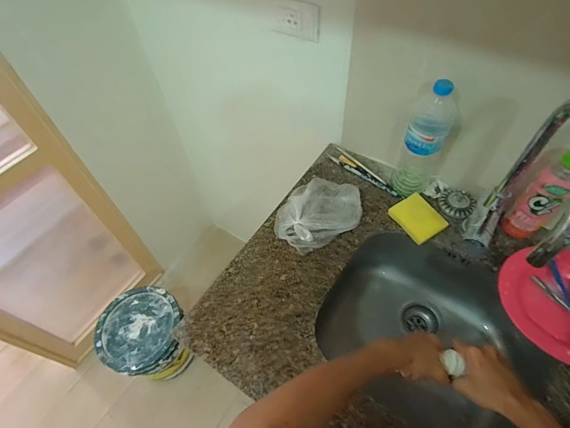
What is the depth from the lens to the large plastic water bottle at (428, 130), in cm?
68.7
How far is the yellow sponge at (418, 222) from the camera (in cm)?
71.3
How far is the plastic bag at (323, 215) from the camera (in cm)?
73.9
